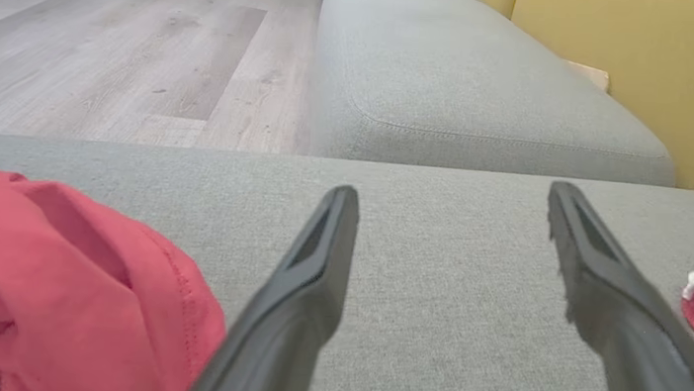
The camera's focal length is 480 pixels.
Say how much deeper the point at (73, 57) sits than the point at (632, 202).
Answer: 1055 millimetres.
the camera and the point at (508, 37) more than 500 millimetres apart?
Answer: Yes.
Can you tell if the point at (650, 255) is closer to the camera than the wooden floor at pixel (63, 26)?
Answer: Yes.
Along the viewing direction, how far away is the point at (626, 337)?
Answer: 64 millimetres.
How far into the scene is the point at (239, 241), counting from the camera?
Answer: 326 millimetres.
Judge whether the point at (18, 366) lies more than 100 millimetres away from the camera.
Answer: Yes.
